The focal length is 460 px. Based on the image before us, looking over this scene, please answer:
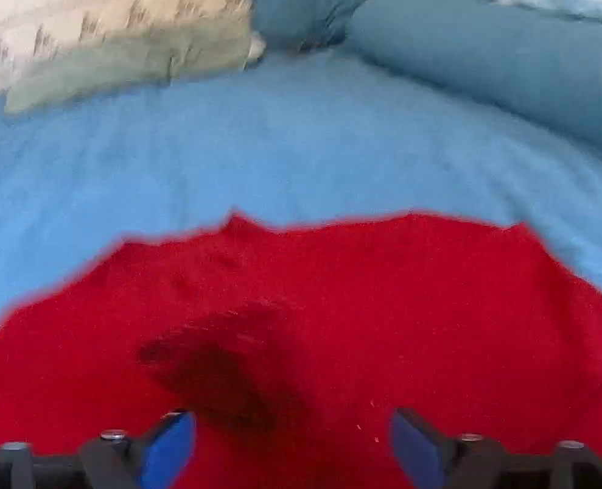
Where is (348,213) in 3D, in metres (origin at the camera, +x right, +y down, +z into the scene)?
(0.038, -0.025, 0.363)

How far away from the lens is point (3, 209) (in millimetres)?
416

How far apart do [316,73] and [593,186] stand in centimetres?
63.4

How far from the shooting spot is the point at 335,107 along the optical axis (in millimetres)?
659

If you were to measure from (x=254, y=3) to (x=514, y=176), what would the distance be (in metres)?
1.204

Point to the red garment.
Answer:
(358, 318)

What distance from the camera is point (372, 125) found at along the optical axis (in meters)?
0.571

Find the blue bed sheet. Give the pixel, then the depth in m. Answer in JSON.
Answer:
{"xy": [235, 154], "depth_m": 0.495}

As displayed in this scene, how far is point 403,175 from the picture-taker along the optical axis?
42.9 cm

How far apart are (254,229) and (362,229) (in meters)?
0.076

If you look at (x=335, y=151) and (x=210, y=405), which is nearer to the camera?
(x=210, y=405)

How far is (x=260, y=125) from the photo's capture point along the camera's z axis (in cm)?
59.1

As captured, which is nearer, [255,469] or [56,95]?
[255,469]

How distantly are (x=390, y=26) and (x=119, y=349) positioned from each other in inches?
34.35

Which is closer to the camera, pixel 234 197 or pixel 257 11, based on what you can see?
pixel 234 197

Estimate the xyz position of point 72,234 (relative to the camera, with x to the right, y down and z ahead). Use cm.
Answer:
(-19.3, -1.4, 35.3)

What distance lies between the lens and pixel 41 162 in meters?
0.540

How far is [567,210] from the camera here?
36.8 centimetres

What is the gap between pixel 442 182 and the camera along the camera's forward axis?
414 millimetres
